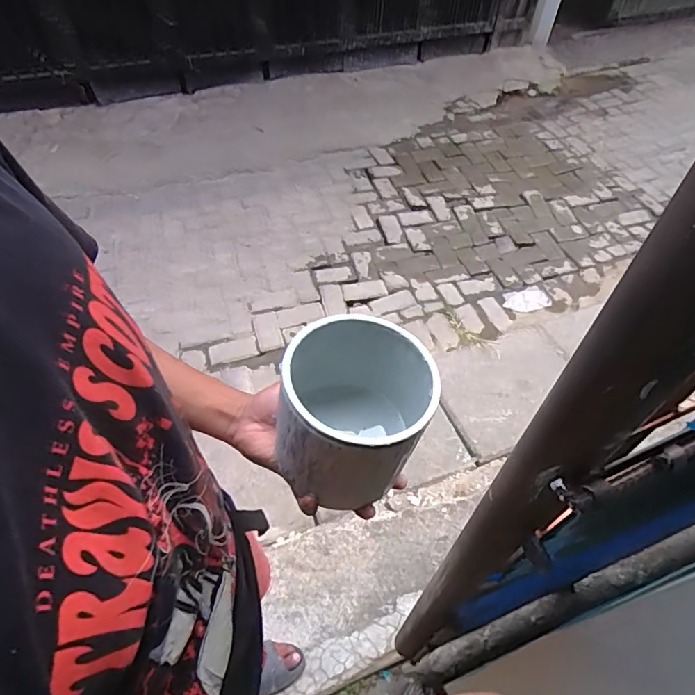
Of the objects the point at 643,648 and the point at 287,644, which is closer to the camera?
the point at 643,648

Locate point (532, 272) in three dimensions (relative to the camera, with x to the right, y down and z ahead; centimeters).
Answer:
(90.6, -36.9, 241.6)

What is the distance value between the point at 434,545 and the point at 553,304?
4.373 feet

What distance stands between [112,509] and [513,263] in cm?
245.0

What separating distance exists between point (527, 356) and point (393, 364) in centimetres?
176.3

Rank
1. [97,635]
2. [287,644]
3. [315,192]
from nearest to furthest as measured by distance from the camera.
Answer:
1. [97,635]
2. [287,644]
3. [315,192]

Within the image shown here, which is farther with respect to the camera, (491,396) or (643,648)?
(491,396)

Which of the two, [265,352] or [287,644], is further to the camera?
[265,352]

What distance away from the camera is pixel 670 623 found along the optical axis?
394 millimetres

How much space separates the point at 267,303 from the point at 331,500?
6.152 feet

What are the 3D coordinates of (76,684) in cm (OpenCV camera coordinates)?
(-12.3, 15.3, 22.5)

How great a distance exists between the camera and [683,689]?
1.272 feet

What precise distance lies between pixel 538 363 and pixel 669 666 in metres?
1.738

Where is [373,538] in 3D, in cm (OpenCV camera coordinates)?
(7.8, 57.6, 148.5)

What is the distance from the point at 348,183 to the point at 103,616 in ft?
9.151

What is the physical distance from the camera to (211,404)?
504 millimetres

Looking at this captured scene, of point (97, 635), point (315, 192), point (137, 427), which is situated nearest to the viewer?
point (97, 635)

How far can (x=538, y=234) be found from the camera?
2.589 meters

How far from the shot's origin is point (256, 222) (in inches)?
102.00

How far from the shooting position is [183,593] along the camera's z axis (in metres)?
0.369

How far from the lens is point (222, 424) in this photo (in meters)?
0.504

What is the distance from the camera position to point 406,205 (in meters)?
2.700

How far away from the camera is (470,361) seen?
2090 mm
